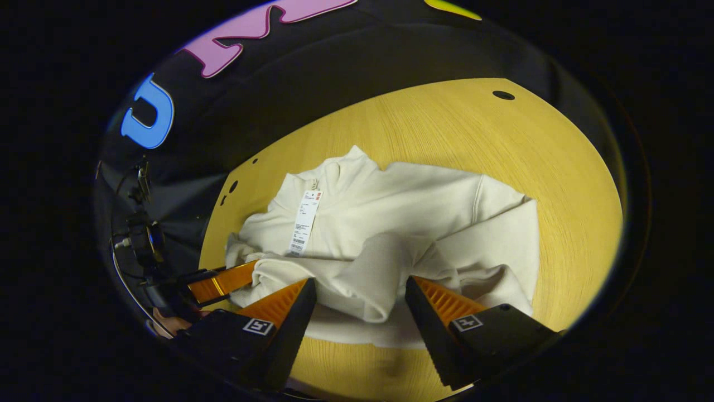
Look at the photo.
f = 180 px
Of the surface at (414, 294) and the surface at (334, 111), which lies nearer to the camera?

surface at (414, 294)

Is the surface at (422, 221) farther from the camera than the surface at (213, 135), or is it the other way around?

surface at (213, 135)

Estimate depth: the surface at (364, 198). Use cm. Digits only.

24.3

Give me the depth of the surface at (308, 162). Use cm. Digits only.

37.2

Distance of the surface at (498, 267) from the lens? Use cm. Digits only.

11.6

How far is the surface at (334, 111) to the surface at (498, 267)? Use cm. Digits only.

55.5

